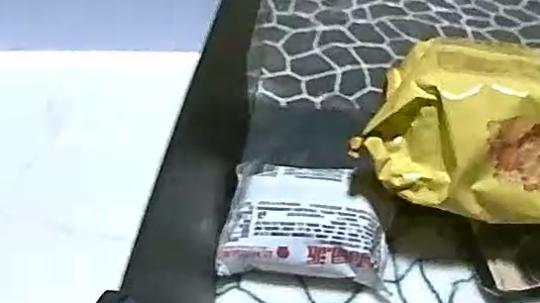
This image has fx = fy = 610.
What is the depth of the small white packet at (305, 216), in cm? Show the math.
Real size: about 5.7 cm
Edge pixels: (301, 276), (310, 166)
Size in the image = sqrt((310 - 301)^2 + (276 - 166)^2) = 110 px
Distance = focal length * real size / size in the image = 610 * 5.7 / 110 = 31.6 cm
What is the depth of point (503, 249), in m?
0.324
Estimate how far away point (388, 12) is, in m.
0.539
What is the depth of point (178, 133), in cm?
21.8
